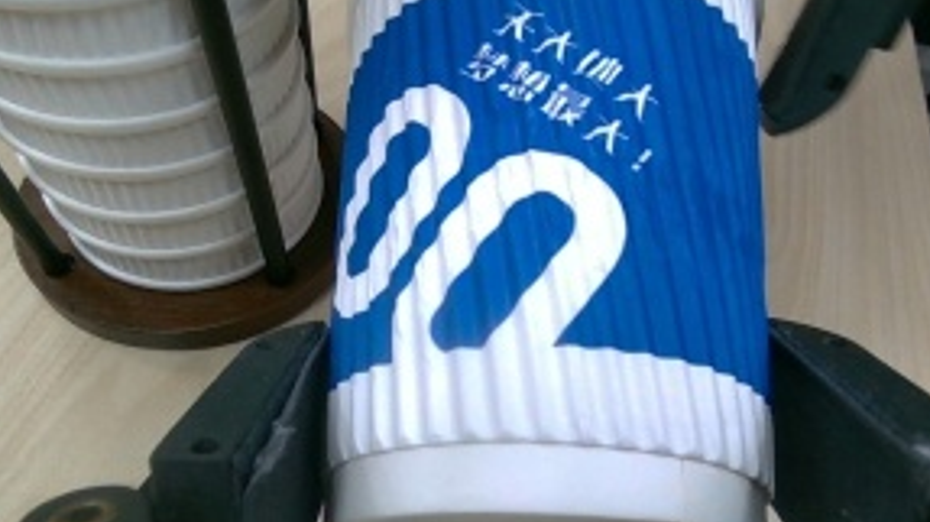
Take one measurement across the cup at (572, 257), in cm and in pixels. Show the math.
Real size: about 4.8 cm
Edge pixels: (338, 257), (763, 257)
Apparent size = 763 - 338 = 425 px
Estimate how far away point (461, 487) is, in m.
0.07
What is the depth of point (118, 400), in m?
0.19
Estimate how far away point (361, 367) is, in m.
0.07
